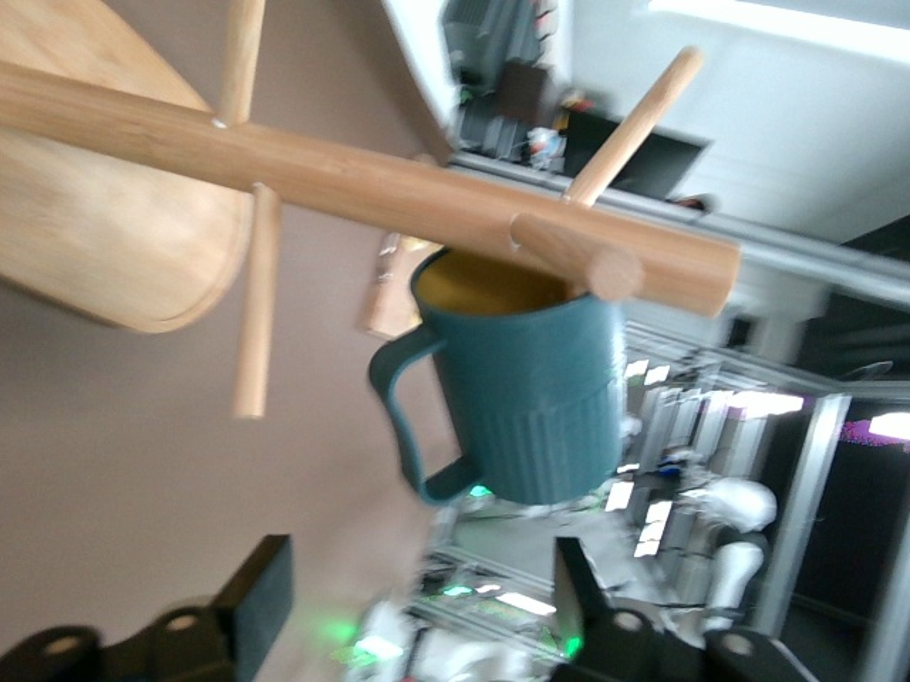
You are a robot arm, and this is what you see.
(1) hand lined up w/ the cup located at <529, 358> to within 5 centimeters?
Solution: No
(2) Is the cup located at <529, 358> beyond where the jaws end up after a 6 centimeters advance along their pointing direction?
Solution: No
